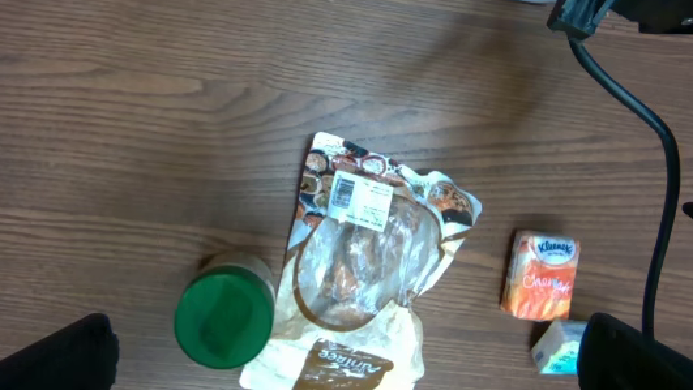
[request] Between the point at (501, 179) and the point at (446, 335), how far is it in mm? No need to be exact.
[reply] 152
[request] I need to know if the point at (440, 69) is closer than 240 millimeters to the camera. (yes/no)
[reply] No
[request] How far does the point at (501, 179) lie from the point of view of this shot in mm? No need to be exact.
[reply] 394
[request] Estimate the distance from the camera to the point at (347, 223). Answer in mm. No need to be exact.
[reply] 347
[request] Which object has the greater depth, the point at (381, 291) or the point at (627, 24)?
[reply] point at (627, 24)
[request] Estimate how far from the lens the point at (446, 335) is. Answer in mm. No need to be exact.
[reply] 393
